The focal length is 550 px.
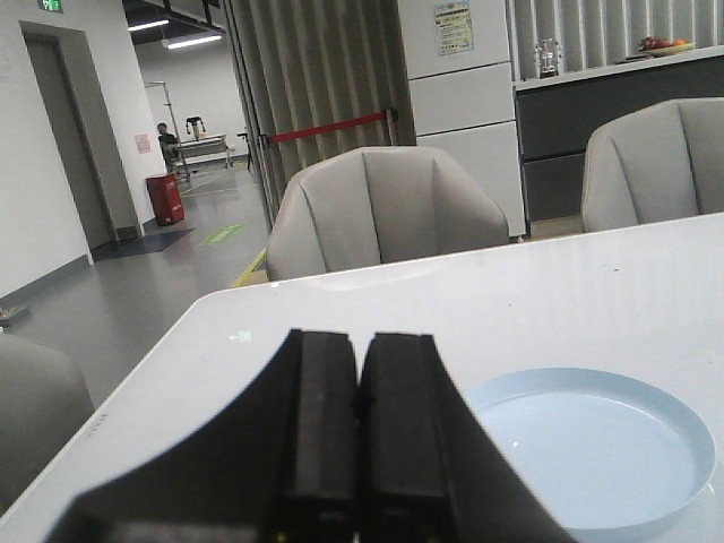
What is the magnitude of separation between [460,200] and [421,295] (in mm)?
417

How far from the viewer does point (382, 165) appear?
1206 millimetres

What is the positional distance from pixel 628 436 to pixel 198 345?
0.52m

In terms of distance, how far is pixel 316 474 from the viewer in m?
0.08

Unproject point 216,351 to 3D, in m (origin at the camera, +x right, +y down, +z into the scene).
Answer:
(-0.184, 0.132, 0.701)

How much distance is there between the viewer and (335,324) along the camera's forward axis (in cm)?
71.8

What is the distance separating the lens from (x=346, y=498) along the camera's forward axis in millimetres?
72

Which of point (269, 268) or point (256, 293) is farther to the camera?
point (269, 268)

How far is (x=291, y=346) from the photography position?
0.11 metres

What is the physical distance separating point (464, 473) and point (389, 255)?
112.9 centimetres

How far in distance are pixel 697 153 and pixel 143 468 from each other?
47.33 inches

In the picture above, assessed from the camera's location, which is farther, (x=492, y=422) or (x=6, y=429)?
(x=6, y=429)

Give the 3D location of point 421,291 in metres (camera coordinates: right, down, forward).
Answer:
(0.082, 0.063, 0.772)

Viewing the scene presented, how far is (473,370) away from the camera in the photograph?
1.784 feet

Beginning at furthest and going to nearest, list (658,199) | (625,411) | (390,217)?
1. (390,217)
2. (658,199)
3. (625,411)

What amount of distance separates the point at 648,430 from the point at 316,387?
40.3 cm

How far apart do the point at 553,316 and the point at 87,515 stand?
61.6cm

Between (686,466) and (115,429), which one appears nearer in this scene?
(686,466)

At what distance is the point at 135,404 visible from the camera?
60.3cm

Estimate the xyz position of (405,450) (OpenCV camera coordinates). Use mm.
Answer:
(6, 29, 80)

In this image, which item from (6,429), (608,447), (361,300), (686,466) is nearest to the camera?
(686,466)

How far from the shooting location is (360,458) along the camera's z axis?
8.0 cm

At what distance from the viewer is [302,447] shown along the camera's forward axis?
81mm
